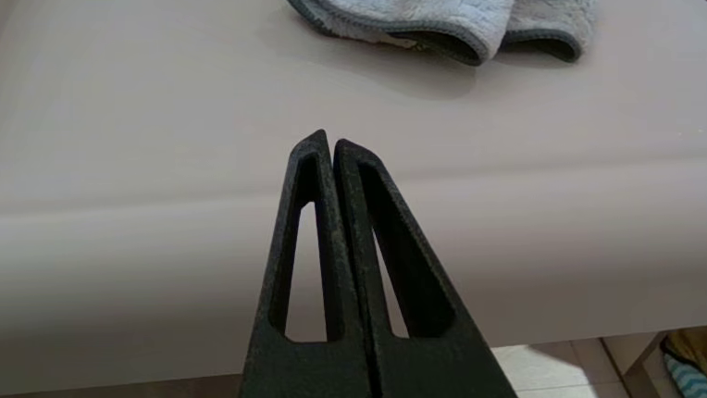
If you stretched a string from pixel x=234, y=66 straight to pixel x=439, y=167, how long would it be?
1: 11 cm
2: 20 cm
1
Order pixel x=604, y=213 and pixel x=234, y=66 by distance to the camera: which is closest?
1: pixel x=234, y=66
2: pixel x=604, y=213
2
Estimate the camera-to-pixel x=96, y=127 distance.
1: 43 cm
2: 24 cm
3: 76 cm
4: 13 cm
2
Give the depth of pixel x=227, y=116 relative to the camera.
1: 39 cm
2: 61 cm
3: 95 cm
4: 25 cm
4
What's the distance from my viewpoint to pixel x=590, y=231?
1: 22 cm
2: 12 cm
1
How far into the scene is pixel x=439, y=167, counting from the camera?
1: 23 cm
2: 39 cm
1
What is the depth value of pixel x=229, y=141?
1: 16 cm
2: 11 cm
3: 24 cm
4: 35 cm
3
